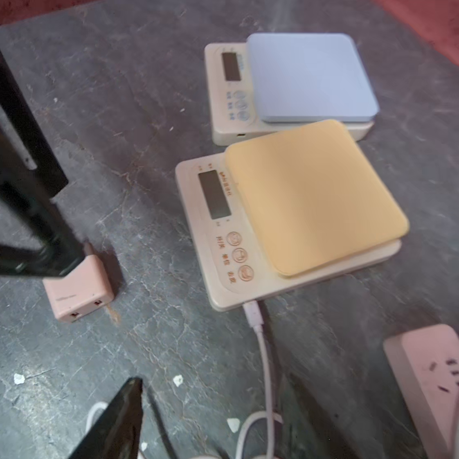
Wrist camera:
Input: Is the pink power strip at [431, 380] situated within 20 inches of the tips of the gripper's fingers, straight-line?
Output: Yes
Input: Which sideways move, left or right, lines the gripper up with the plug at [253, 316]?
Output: Right
